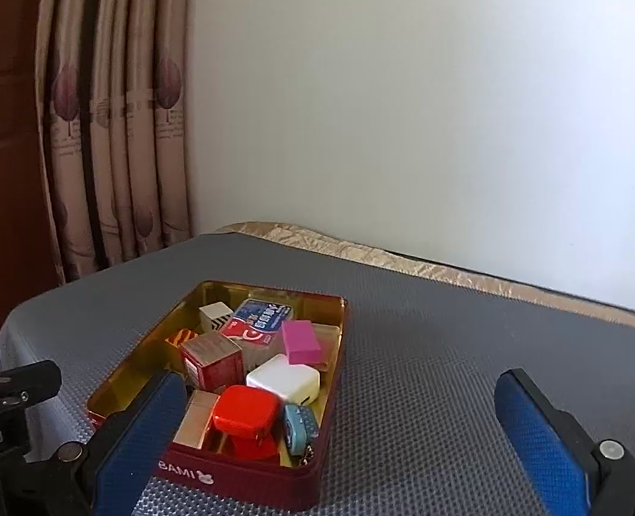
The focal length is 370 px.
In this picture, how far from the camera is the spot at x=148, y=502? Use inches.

7.9 in

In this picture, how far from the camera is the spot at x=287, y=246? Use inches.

27.3 in

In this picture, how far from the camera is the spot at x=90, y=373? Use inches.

12.6 in

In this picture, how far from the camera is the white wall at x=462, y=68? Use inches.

20.5 in

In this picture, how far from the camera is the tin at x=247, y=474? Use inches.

7.5 in

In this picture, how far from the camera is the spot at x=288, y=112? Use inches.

28.9 in

